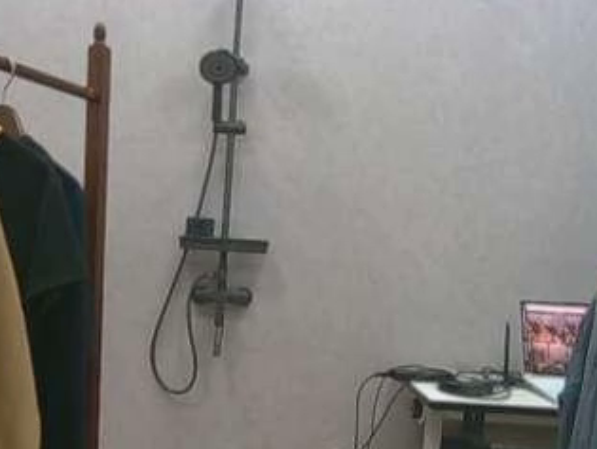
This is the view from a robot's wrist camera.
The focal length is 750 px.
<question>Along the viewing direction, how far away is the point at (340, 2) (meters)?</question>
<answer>2.47</answer>
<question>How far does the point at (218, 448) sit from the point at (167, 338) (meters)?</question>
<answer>0.40</answer>
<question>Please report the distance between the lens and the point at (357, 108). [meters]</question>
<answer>2.46</answer>
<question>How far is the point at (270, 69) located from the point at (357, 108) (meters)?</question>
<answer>0.30</answer>
